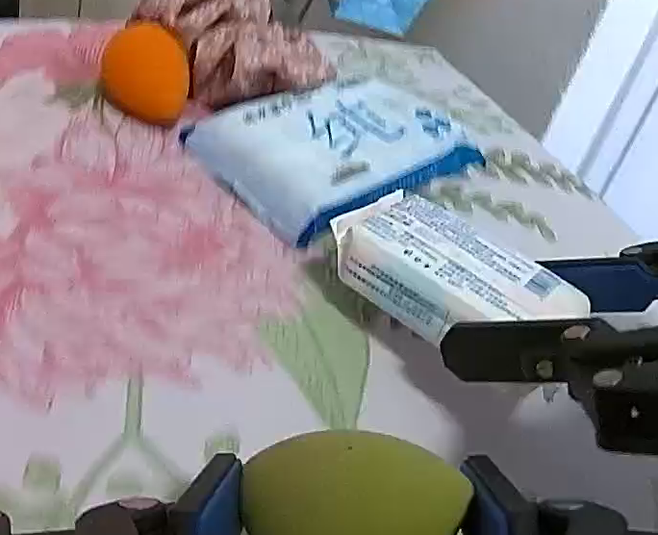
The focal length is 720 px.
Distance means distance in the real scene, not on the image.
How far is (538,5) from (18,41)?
0.582 metres

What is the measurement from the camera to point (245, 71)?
0.315m

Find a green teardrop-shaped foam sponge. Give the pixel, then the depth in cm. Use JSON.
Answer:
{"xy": [352, 528], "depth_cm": 11.8}

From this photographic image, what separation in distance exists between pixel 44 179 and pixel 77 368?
9.7cm

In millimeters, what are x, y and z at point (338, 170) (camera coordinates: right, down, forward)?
(4, -40, 296)

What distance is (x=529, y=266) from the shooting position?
0.239 m

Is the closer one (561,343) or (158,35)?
(561,343)

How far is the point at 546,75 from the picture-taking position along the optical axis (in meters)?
0.747

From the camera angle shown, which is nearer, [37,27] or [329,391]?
[329,391]

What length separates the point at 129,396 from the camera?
0.202 metres

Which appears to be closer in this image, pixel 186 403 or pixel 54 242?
pixel 186 403

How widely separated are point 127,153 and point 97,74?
7.4cm

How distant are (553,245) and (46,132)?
240 millimetres

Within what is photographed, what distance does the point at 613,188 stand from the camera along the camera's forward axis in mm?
880

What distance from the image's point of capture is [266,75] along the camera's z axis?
323mm

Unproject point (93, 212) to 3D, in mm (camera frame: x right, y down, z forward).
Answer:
(-88, -21, 260)

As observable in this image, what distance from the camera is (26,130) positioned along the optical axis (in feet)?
0.948

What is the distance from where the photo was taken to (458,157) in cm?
34.1
